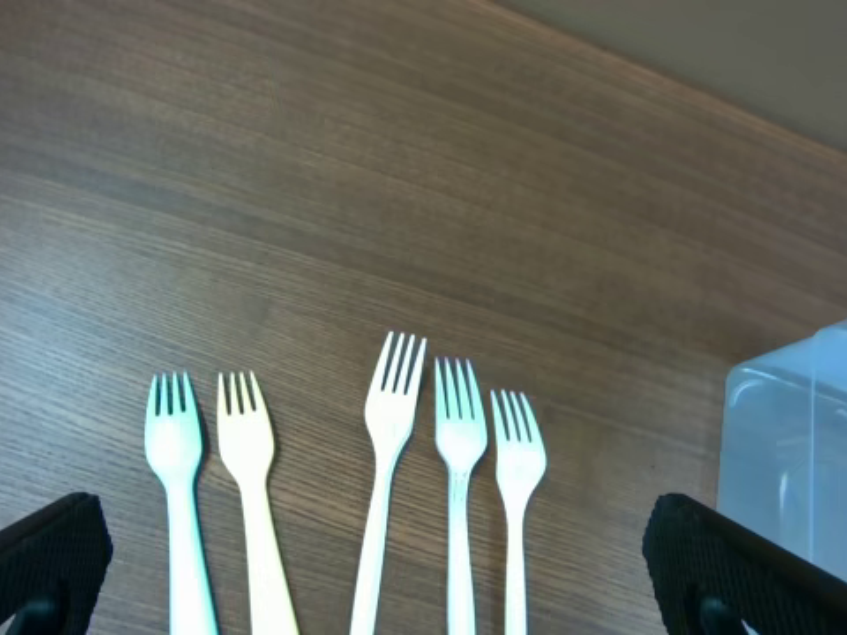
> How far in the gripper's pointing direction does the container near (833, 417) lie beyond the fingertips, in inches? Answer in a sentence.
The forward offset of the container near (833, 417) from the gripper's fingertips along the gripper's axis is 6.0 in.
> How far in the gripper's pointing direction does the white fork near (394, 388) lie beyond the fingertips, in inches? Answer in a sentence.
The forward offset of the white fork near (394, 388) from the gripper's fingertips along the gripper's axis is 7.5 in.
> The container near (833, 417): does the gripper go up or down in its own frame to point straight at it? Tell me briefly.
It's down.
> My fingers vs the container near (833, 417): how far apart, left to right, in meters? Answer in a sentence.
Relative to the jaws, the side-to-side position of the container near (833, 417) is 0.215 m to the right.
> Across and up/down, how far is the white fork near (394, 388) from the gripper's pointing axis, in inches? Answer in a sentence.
It's 0.3 in to the right and 3.9 in down in the gripper's frame.
